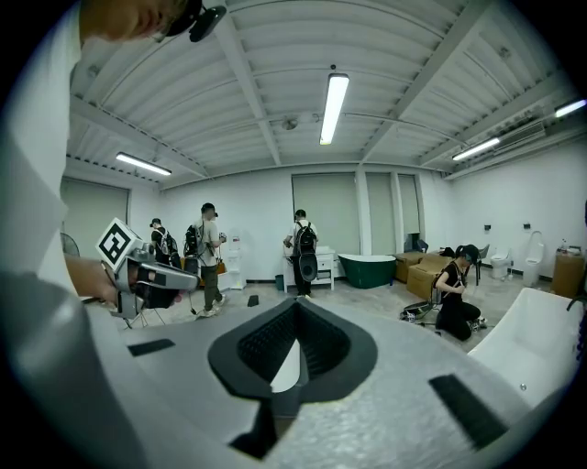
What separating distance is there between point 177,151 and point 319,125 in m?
2.781

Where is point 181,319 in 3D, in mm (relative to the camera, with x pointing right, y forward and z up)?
(-1778, 1587, -1406)

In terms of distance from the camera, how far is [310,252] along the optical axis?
2.268 m

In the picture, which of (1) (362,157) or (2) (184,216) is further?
(2) (184,216)

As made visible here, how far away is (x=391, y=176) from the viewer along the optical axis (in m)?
3.132

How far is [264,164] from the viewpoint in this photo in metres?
3.064

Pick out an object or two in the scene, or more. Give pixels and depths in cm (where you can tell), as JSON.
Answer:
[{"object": "white bathtub", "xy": [541, 340]}, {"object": "dark green tub", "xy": [367, 268], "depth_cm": 243.6}]

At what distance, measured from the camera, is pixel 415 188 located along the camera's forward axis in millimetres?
3110

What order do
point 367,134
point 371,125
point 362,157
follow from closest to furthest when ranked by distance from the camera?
point 371,125 → point 367,134 → point 362,157

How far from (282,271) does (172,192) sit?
4.073 metres

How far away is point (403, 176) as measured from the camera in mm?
3142

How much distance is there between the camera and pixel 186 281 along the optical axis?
0.191 m

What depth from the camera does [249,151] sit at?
8.708ft

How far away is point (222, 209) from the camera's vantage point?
3319 mm

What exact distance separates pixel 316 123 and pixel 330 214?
6.630 ft

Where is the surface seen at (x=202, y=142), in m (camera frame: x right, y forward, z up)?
(-1.705, 2.033, 1.622)

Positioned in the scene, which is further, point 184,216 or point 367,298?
point 184,216

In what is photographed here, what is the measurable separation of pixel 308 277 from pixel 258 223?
1823 mm
